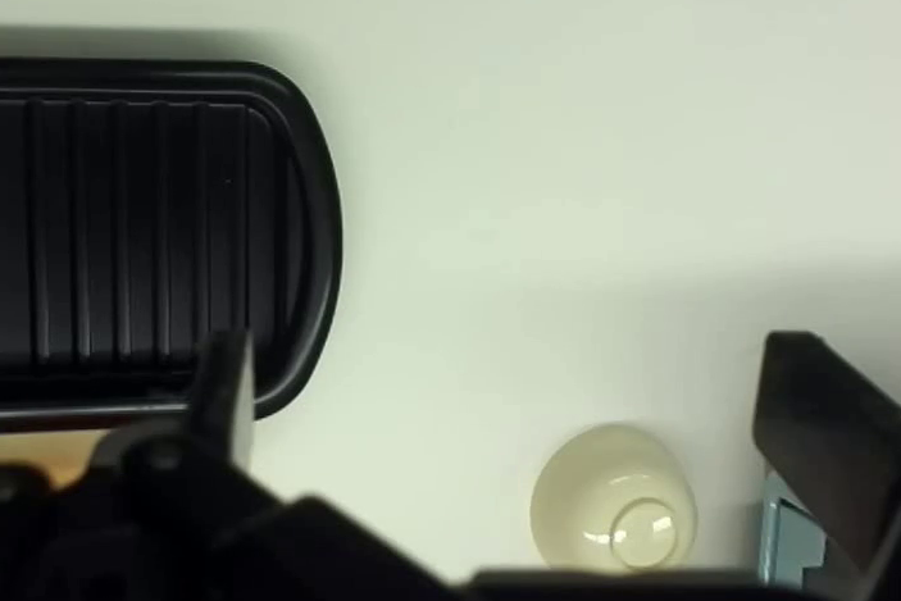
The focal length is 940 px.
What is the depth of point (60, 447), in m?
0.42
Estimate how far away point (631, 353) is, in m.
0.46
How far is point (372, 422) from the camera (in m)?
0.44
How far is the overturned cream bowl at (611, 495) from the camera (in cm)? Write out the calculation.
True size ≈ 7.6 cm
Edges: (531, 497), (694, 497)
Size in pixels = 694 - 531 = 163 px
Distance = focal length * true size / size in pixels = 940 * 7.6 / 163 = 43.8 cm
